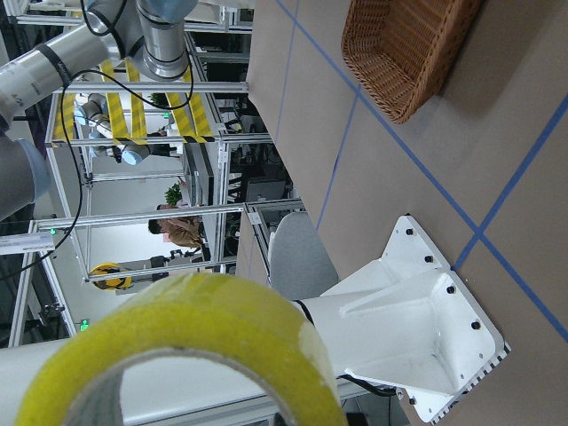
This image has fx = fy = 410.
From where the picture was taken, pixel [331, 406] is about 12.1 cm away.
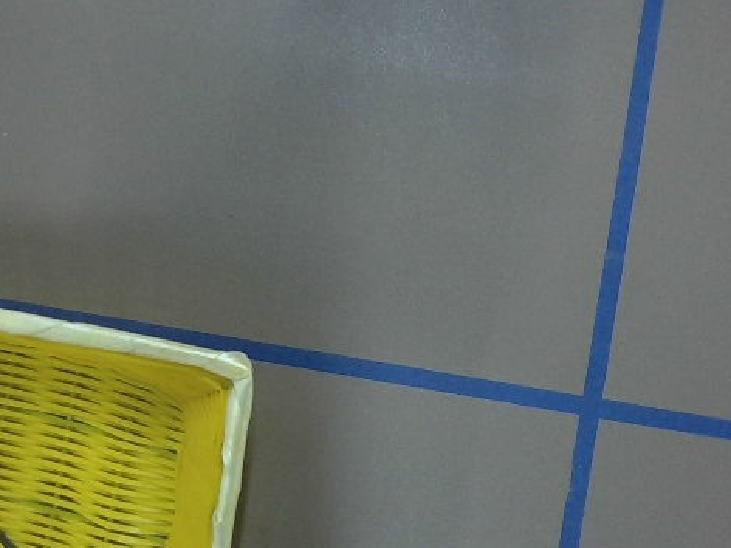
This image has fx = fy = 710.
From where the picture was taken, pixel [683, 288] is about 37.5 cm away.
